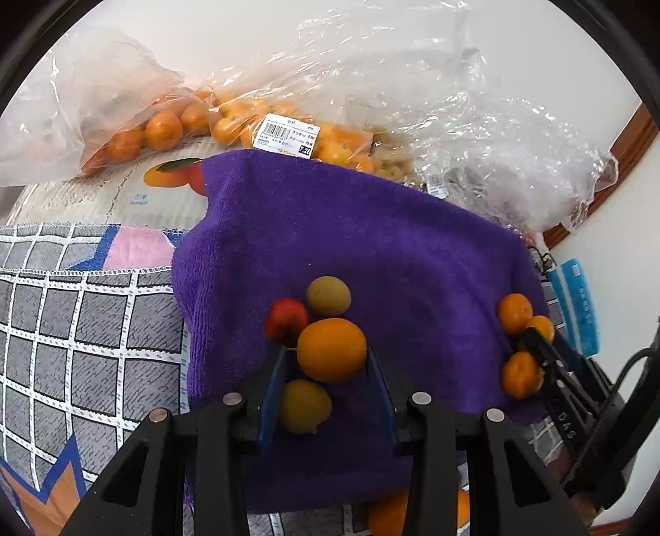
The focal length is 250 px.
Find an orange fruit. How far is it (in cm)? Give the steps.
Location: (331, 349)
Edge pixels: (296, 350), (366, 350)
Apparent size = 366 - 296 = 70 px
Actual size: about 3.2 cm
Depth = focal length * actual size / apparent size = 250 * 3.2 / 70 = 11.4 cm
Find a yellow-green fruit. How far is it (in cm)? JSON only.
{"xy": [303, 406], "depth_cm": 10.5}
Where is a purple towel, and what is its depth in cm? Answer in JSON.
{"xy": [371, 248], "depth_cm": 19.3}
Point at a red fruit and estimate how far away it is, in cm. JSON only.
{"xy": [286, 320], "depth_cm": 12.2}
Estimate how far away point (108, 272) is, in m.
0.118
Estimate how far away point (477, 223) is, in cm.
22.6
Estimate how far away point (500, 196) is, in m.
0.220
